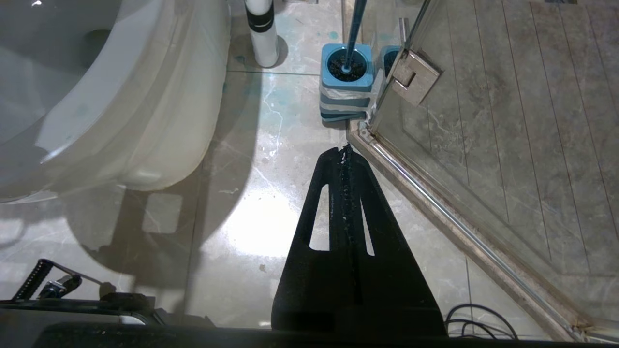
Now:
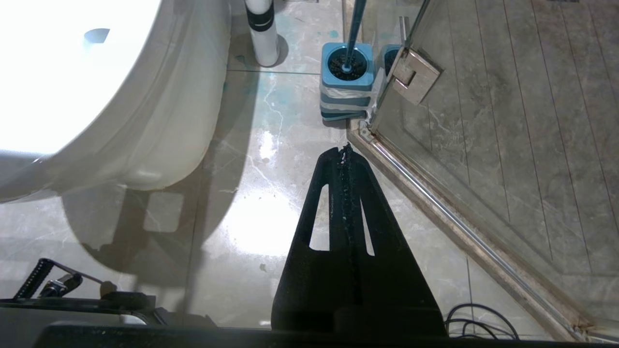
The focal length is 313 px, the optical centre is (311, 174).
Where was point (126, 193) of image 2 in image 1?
[125, 193]
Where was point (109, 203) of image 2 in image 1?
[108, 204]
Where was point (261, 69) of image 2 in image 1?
[261, 70]
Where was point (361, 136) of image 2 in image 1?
[361, 137]
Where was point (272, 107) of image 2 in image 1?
[272, 107]
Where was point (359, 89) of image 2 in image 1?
[359, 90]
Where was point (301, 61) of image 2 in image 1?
[300, 62]
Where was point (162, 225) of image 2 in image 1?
[161, 226]
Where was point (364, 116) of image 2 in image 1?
[364, 117]
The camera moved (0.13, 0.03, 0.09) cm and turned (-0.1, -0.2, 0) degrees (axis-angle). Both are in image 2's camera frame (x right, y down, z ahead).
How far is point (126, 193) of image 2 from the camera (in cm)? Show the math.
Same point in image 1: (125, 193)
Lens distortion: small
With the camera's turn undone = (125, 193) rotated by (0.1, 0.2, 0) degrees = (126, 192)
Parallax in y = 192 - 193 = -1 px, too small to triangulate
Estimated depth: about 68.5 cm
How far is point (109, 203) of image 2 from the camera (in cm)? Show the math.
Same point in image 1: (108, 204)
Lens distortion: small
With the camera's turn undone = (108, 204) rotated by (0.1, 0.2, 0) degrees = (110, 203)
Parallax in x = 110 - 109 = 1 px, too small to triangulate
Estimated depth: about 67.8 cm
